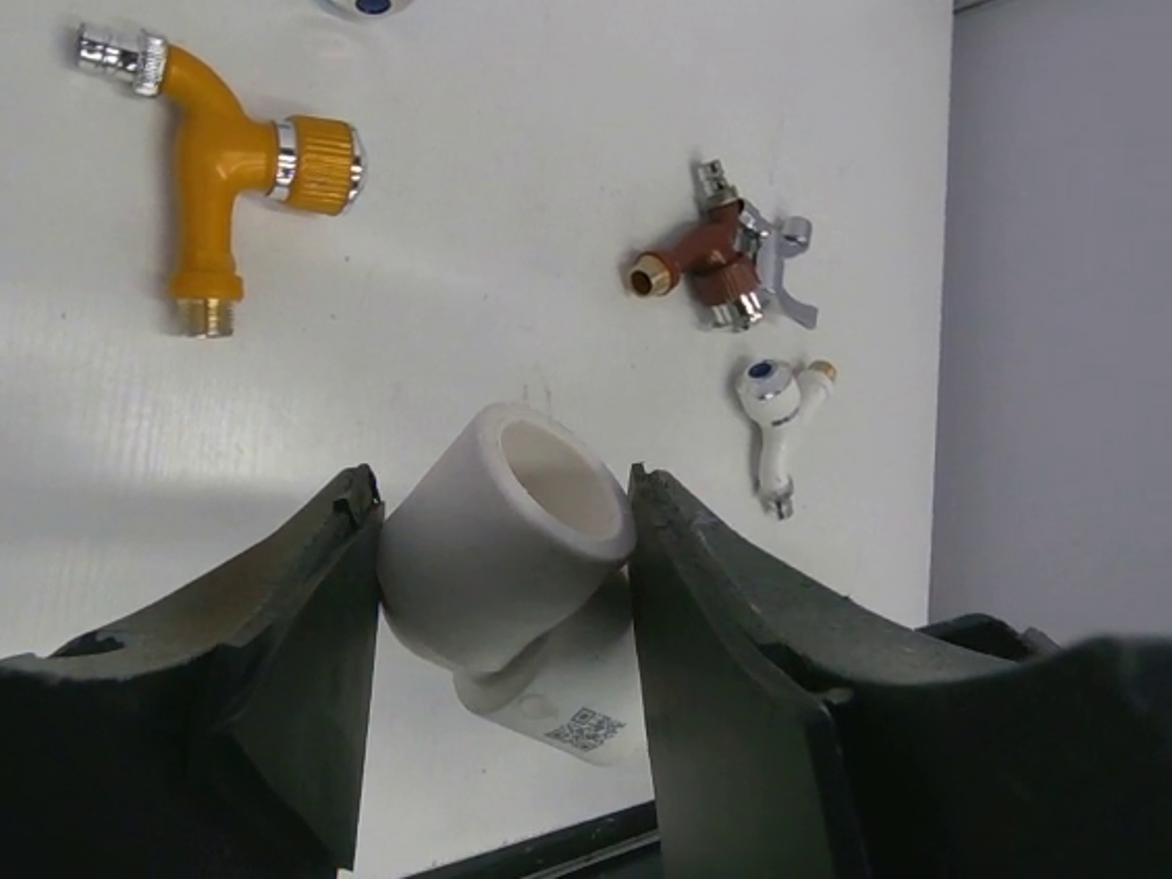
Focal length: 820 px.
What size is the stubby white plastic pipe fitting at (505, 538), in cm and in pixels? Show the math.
Physical size ~ 5.3 cm
Edges: (500, 405), (514, 727)
Size in the image = sqrt((514 - 500)**2 + (727 - 405)**2) = 322 px
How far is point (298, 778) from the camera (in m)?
0.084
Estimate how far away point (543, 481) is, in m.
0.142
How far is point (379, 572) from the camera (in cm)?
13.0
